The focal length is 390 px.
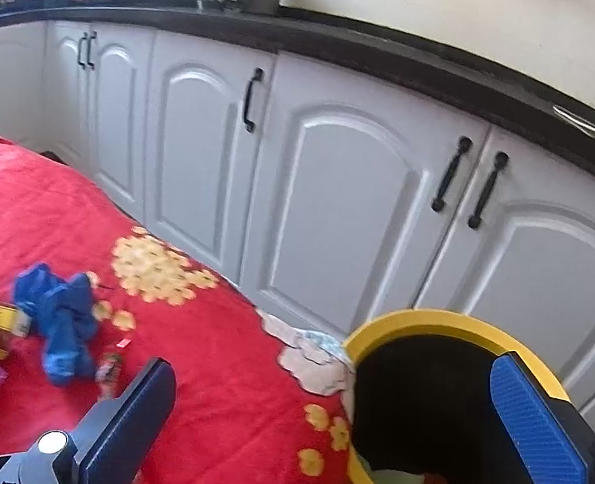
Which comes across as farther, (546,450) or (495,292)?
(495,292)

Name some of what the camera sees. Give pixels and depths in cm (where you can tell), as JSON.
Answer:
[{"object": "red floral cloth", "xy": [216, 411], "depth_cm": 21.1}, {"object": "black counter", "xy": [454, 57]}, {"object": "yellow-rimmed black trash bin", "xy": [461, 319], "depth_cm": 40.5}]

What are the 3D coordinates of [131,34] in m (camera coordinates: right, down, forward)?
(-0.456, -0.558, 0.869)

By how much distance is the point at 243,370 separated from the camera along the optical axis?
23.7cm

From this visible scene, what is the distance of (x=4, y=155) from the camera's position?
39.7 cm

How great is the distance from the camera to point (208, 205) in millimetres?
911

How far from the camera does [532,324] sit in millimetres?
544

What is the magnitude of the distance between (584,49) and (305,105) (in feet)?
2.545

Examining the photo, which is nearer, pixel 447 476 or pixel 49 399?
pixel 49 399

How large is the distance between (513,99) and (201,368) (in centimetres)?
48.0

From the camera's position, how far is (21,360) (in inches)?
7.93

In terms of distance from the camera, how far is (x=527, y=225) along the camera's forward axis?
501 millimetres

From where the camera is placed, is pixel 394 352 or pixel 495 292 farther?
pixel 495 292

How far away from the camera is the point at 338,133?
0.639 metres

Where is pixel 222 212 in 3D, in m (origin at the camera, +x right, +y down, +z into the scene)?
(-0.173, -0.070, 0.886)

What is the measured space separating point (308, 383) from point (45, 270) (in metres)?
0.201

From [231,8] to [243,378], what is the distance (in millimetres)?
1241

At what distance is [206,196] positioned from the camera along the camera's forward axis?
35.57 inches
